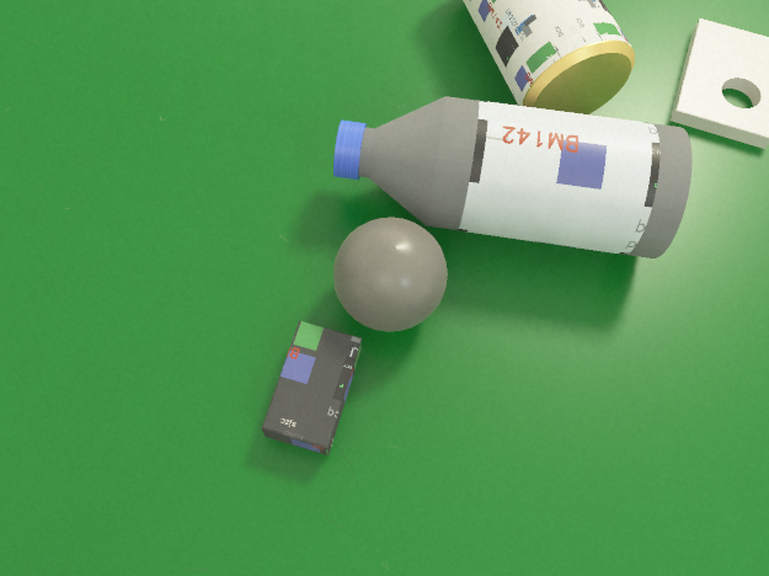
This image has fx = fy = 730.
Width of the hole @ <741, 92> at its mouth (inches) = 0.9
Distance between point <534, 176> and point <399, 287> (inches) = 3.3
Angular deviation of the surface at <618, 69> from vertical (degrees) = 0
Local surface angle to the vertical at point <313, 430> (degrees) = 90
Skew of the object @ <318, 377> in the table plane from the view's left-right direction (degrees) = 75
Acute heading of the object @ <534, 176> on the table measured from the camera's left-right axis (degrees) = 8
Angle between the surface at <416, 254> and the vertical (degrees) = 66
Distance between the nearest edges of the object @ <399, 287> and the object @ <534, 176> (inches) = 0.3
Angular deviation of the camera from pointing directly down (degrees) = 24
